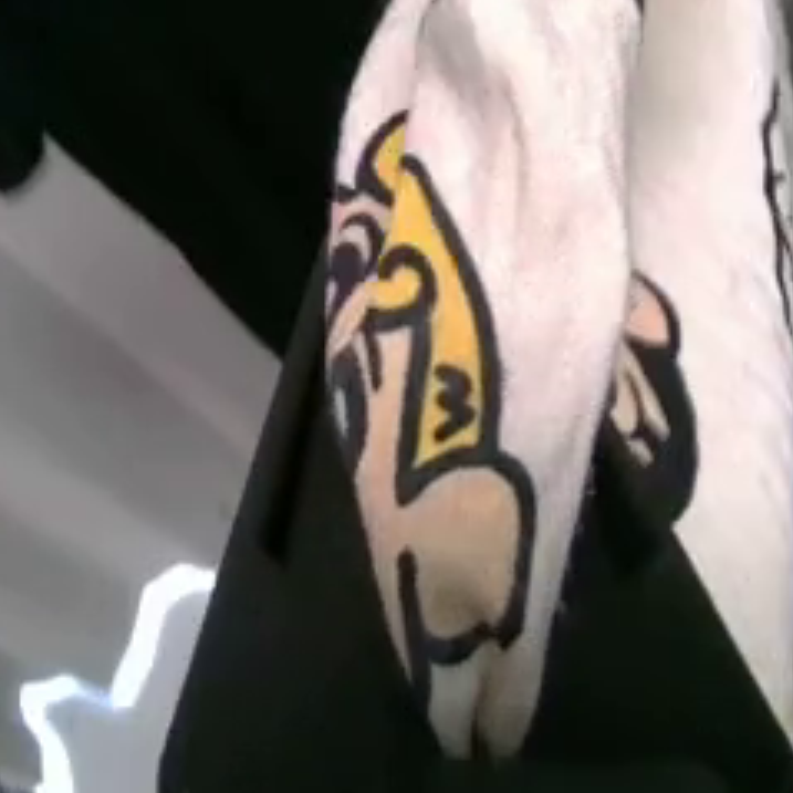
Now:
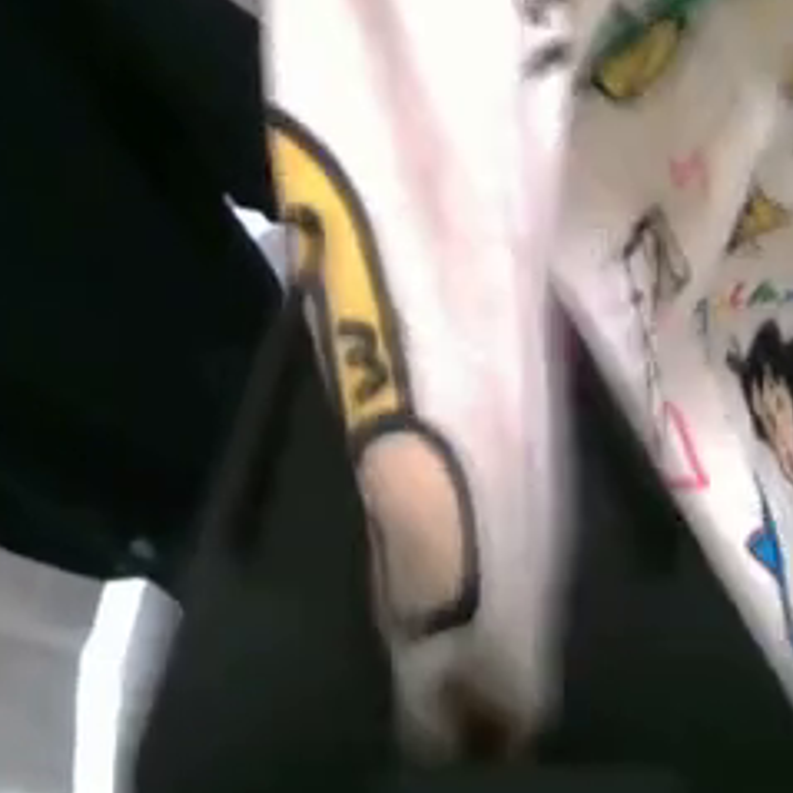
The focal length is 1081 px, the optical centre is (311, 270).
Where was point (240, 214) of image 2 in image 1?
hidden
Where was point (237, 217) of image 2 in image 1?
hidden
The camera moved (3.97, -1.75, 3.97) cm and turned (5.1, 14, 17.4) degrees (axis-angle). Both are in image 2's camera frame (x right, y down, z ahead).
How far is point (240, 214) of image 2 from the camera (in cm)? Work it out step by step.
Match in image 1: hidden, so can't triangulate
Depth: about 61.1 cm
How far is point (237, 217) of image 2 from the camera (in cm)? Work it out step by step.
Match in image 1: hidden, so can't triangulate
Depth: about 61.1 cm
